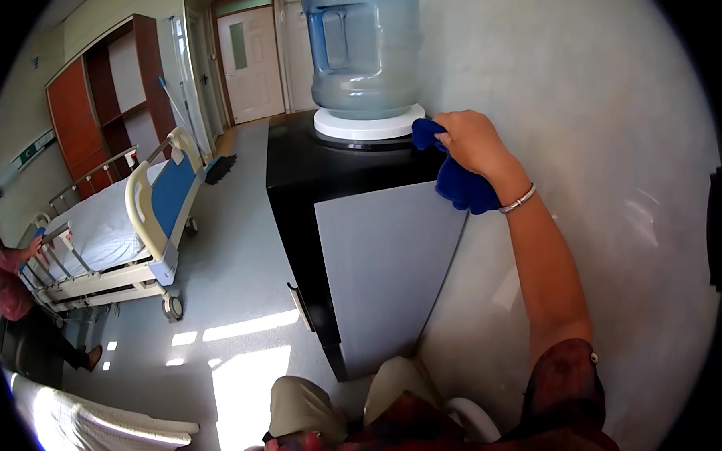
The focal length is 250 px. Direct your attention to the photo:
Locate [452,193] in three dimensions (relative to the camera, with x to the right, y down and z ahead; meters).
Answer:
(0.122, -0.042, 0.315)

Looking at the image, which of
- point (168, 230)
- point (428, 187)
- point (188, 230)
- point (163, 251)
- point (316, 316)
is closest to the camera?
point (428, 187)

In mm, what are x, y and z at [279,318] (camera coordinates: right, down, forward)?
(-428, 492, 1185)

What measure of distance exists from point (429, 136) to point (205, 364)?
131.4cm

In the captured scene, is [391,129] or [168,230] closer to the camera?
[391,129]

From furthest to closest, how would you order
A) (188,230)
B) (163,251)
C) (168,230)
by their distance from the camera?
1. (188,230)
2. (168,230)
3. (163,251)

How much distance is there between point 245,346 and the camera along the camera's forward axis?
102.0cm

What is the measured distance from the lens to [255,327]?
43.53 inches

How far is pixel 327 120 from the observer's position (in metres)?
0.381

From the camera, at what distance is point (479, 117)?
0.828 ft

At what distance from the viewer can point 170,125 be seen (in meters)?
1.993

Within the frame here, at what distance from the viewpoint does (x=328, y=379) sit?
0.942 metres

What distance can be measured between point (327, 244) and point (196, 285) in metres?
1.418

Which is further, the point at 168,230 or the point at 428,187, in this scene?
the point at 168,230

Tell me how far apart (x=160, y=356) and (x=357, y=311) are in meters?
1.236

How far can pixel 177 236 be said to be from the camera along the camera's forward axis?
977mm

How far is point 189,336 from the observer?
1002 millimetres

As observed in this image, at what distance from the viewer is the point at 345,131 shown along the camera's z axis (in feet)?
1.212

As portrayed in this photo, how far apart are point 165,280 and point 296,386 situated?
2.756 feet

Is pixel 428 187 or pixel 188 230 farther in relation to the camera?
pixel 188 230

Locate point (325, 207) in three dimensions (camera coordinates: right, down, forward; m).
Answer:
(-0.043, -0.022, 0.300)

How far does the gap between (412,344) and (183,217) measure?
125.6 cm

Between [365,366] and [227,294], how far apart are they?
93.3 cm
